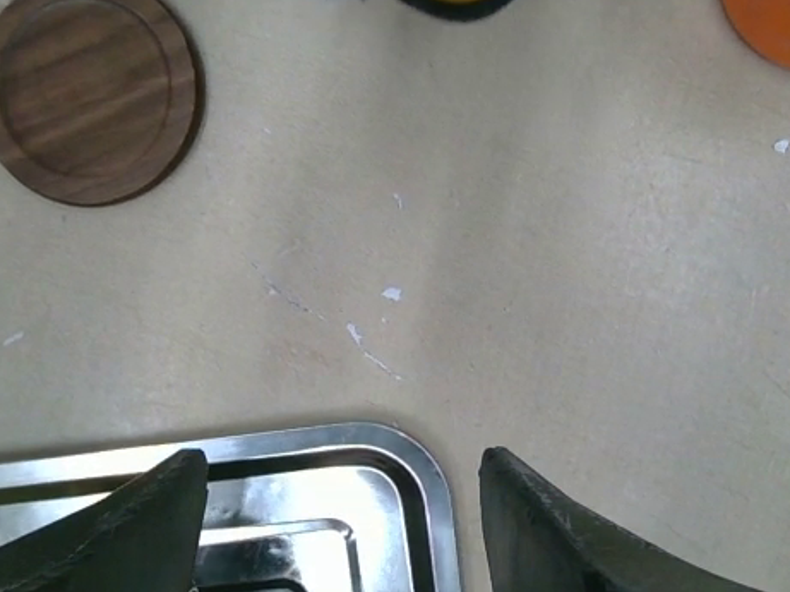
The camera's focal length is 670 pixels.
**Question:** Is the brown coaster at <89, 72> too wide to fit in a gripper that opens to 15 cm? Return JSON.
**Answer:** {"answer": false}

**Question:** Which side is the silver tray at <329, 546> on compared to the brown coaster at <89, 72> in the image, right or left? Return JSON.
**Answer:** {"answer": "right"}

**Question:** If the robot picked up the silver tray at <329, 546> and carried it over to the brown coaster at <89, 72>, would it move up or down in the image? Return JSON.
**Answer:** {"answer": "up"}

